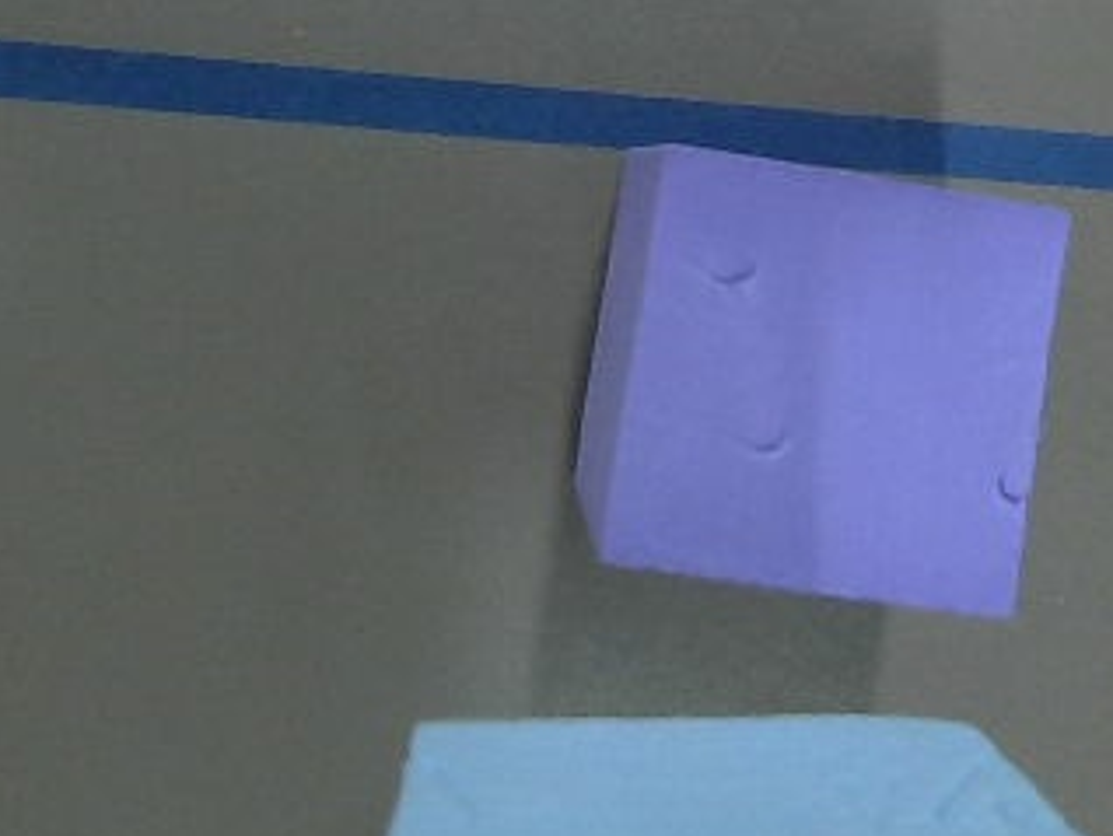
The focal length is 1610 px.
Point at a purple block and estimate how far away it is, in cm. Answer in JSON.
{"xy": [817, 379], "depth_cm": 23.9}
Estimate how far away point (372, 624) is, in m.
0.292
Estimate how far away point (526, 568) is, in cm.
29.5
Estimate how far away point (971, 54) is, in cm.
30.3
